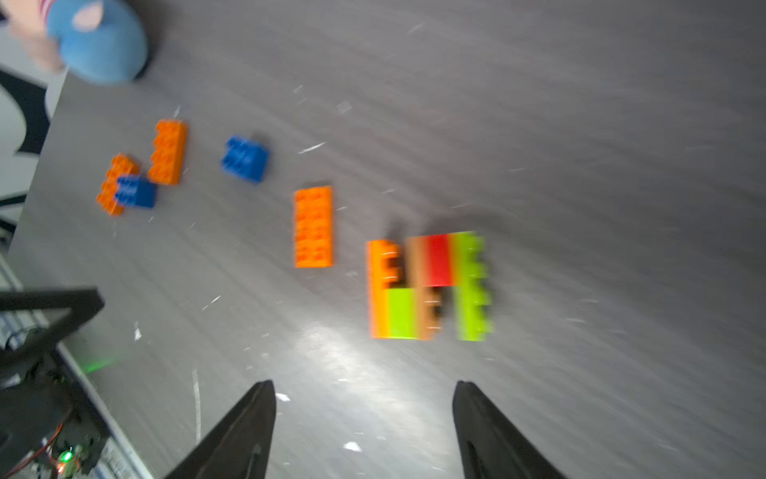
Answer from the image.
To grab the orange oblong brick at (163, 173), should the gripper head right or left in the camera's view?
A: right
B: left

B

Of the gripper's left or right sides in the wrist camera view, which one has the orange oblong brick at (163, 173)?
A: right
B: left

B

